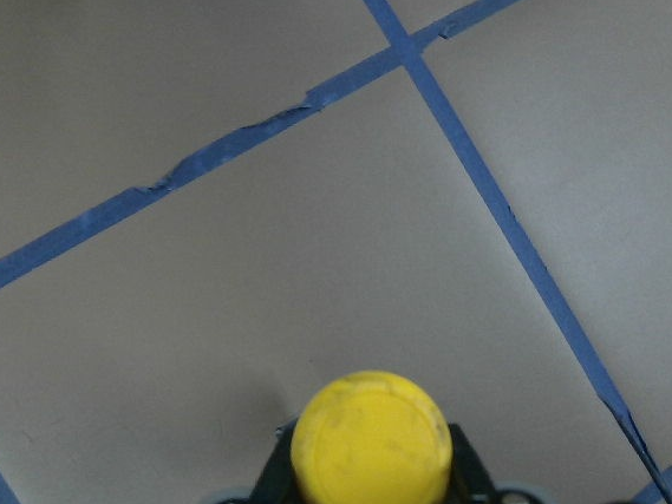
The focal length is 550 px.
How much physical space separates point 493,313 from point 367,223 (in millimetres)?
71

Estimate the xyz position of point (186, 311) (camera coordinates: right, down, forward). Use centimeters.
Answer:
(-6.2, 2.4, 22.4)

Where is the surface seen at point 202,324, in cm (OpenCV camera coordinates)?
(-5.5, 3.0, 22.5)

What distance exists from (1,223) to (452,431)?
7.28 inches

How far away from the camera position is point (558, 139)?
264 millimetres

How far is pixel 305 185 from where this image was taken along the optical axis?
238mm

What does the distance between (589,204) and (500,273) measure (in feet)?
0.19

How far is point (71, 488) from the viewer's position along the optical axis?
21.0 centimetres

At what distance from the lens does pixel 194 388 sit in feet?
0.73

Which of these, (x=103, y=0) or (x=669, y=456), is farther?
(x=669, y=456)

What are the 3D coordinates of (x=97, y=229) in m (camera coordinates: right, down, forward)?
(-0.096, -0.009, 0.220)

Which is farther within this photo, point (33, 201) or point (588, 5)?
point (588, 5)

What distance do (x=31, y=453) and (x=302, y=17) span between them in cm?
21.2

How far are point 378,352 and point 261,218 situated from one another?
7.7 centimetres

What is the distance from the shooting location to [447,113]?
254mm

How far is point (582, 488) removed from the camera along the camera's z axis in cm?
25.2

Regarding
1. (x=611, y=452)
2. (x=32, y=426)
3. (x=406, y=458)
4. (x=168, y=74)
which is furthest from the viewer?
(x=611, y=452)

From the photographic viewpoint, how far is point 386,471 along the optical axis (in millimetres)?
127

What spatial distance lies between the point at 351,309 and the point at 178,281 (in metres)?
0.07

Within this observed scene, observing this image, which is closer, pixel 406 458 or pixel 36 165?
pixel 406 458

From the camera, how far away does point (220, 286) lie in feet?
0.75

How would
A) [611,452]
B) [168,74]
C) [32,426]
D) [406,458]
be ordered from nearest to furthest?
[406,458] < [32,426] < [168,74] < [611,452]

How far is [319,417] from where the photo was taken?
0.13m
